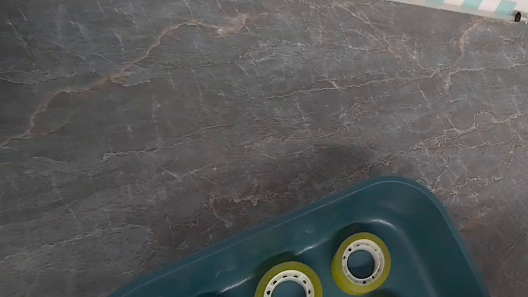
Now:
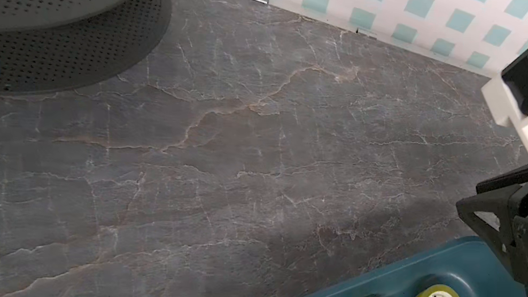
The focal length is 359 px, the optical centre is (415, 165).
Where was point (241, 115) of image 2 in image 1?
[101, 90]
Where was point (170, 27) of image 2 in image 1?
out of view
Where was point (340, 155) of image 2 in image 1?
[231, 116]
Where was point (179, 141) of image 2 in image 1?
[23, 131]
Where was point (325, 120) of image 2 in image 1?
[209, 81]
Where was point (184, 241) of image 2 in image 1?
[44, 240]
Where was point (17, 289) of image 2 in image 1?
out of view
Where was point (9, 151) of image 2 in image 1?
out of view
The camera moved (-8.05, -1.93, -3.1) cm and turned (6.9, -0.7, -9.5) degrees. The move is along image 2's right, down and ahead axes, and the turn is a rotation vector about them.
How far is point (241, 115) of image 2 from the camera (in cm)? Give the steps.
In image 1: (101, 90)
Lens distortion: small
Corrected for the turn = (101, 90) rotated by (-6.9, 0.7, 9.5) degrees = (129, 86)
Disparity in x = 129 - 241 = -112 px
Pixels from centre = 129 - 415 = -286 px
Depth = (focal length * move right - pixels from centre * move ahead) / disparity = (359 * (-8.05) - (-286) * (-3.1)) / (-112) = (-2889.95 - 886.6) / (-112) = -3776.55 / (-112) = 33.7 cm
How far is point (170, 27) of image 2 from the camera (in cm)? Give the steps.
In image 1: out of view, so can't triangulate
Depth ≈ 33.5 cm
